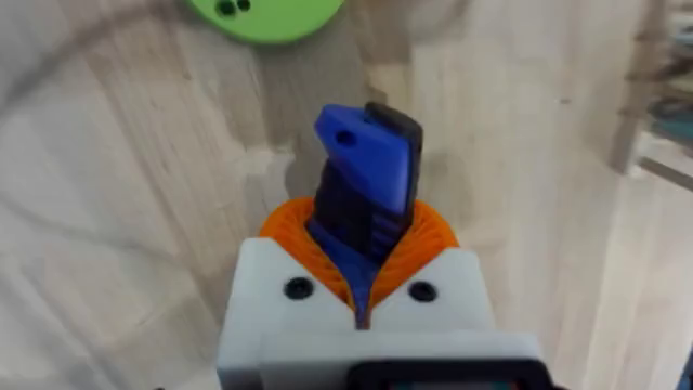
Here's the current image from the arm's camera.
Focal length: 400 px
Input: If I'm looking through this camera, how far away is the spot at (155, 277)? Report lengths in cm.
Output: About 25.9 centimetres
Input: If I'm looking through this camera, how far away is the spot at (624, 194)? Report lengths in cm.
Output: About 31.7 centimetres
Input: If I'm looking through this camera, how far away is the spot at (563, 23)? Report lengths in cm.
Output: About 24.8 centimetres
Input: If I'm looking through this camera, how far away is the spot at (52, 339)? Report lengths in cm.
Output: About 26.4 centimetres
Input: If I'm looking through this camera, how far away is the spot at (240, 134)? Report lengths in cm.
Output: About 23.2 centimetres
Input: If I'm looking through this camera, how far away is the spot at (442, 211)? Report lengths in cm.
Output: About 28.6 centimetres
Input: Checking: how far is the spot at (444, 52) from my camera right now? Report lengths in cm.
Output: About 23.9 centimetres
Input: How much is the distance from the spot at (155, 277) to the spot at (444, 52)? Report lengths in cm.
Output: About 23.3 centimetres
